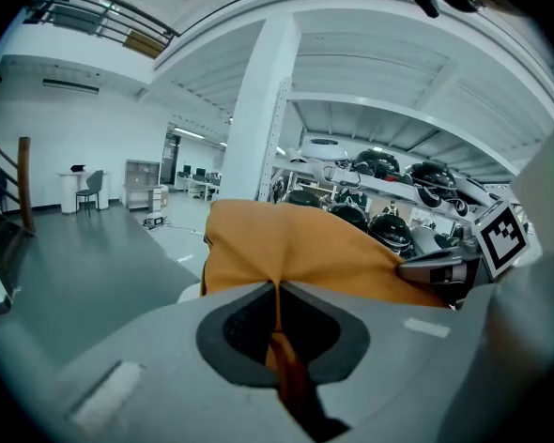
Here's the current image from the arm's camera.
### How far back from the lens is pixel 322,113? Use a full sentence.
From the lens, pixel 322,113 is about 0.781 m away.

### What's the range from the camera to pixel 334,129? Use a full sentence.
Looking through the camera, pixel 334,129 is about 1.002 m away.

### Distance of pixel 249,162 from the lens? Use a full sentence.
The estimated depth of pixel 249,162 from the camera is 0.729 m.

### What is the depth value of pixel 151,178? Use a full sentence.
The depth of pixel 151,178 is 2.811 m.

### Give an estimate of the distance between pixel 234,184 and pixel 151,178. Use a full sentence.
Pixel 234,184 and pixel 151,178 are 3.675 m apart.

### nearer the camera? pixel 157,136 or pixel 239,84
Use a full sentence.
Of pixel 157,136 and pixel 239,84, nearest the camera position is pixel 239,84.

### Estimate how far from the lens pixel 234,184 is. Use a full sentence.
Seen from the camera, pixel 234,184 lies at a depth of 0.788 m.

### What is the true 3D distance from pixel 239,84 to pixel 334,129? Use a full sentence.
Between pixel 239,84 and pixel 334,129, the distance is 2.070 m.

